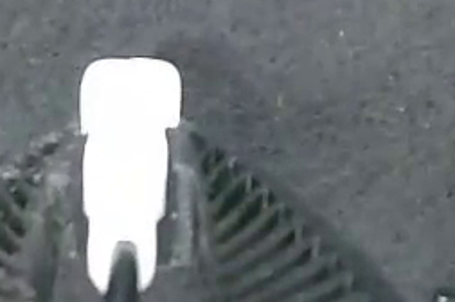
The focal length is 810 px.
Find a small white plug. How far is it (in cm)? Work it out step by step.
Position in the image: (128, 135)
Endpoints: (130, 58), (130, 243)
Apparent span = 243 - 58 = 185 px
True span ≈ 3.0 cm
Depth = focal length × true span / apparent span = 810 × 3.0 / 185 = 13.1 cm
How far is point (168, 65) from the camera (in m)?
0.133
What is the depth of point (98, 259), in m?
0.119
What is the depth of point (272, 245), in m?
0.101
